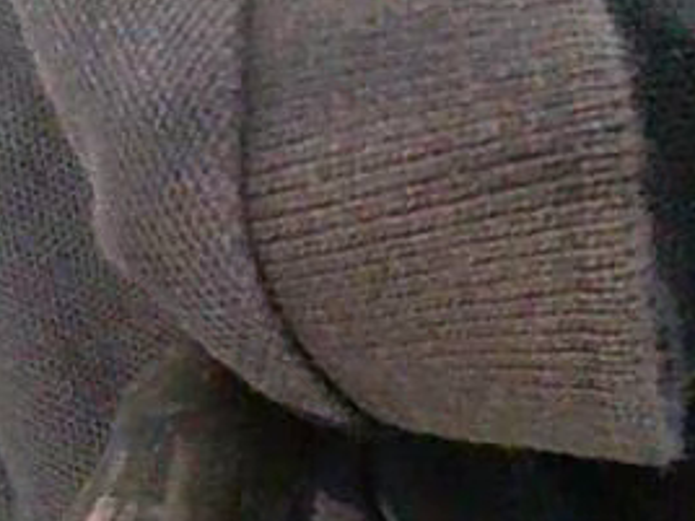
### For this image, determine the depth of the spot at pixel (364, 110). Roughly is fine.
6 centimeters

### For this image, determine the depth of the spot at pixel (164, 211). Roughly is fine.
7 centimeters

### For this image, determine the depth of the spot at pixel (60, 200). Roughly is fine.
9 centimeters

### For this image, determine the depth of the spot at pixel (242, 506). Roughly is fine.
7 centimeters

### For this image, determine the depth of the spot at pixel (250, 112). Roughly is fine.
7 centimeters

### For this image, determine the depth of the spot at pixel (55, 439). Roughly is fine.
10 centimeters

